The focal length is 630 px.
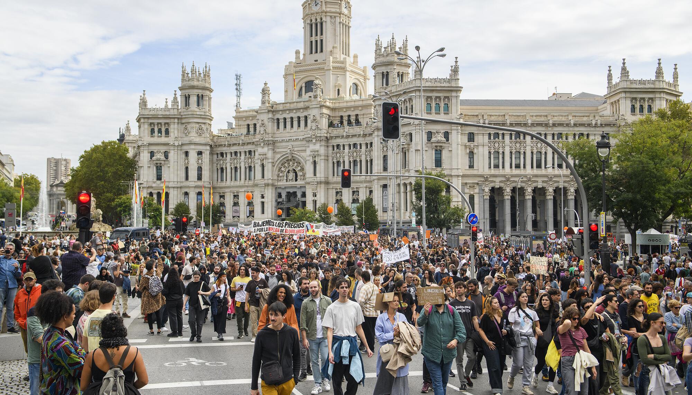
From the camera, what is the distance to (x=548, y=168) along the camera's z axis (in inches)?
3081

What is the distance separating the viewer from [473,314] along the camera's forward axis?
10961 millimetres

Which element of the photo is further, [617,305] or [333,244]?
[333,244]

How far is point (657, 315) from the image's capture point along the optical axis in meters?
9.24

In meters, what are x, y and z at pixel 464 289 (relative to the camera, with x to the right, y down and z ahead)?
(2.04, 1.60, 10.83)

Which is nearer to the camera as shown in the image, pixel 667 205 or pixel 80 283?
pixel 80 283

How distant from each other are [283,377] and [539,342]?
568 centimetres

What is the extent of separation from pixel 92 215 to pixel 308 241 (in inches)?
1485

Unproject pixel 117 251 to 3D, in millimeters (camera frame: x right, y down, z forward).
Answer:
(-9307, 2202, 25531)

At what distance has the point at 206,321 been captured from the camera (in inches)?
713

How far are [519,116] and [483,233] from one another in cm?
1794

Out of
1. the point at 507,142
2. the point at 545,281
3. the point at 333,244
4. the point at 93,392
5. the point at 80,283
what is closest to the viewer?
the point at 93,392

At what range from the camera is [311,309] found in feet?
34.3

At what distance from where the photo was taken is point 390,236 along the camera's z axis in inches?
2140

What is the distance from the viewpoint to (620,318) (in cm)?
1168

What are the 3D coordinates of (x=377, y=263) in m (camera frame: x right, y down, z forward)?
(0.85, 1.78, 16.77)

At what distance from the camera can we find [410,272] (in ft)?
51.6

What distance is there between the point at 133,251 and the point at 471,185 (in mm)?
56091

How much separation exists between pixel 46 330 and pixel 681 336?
9.18 m

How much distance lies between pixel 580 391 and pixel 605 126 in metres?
76.9

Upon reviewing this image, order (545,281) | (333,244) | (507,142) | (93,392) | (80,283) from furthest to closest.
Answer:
(507,142), (333,244), (545,281), (80,283), (93,392)

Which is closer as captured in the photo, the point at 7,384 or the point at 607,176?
the point at 7,384

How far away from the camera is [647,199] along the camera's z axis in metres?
38.7
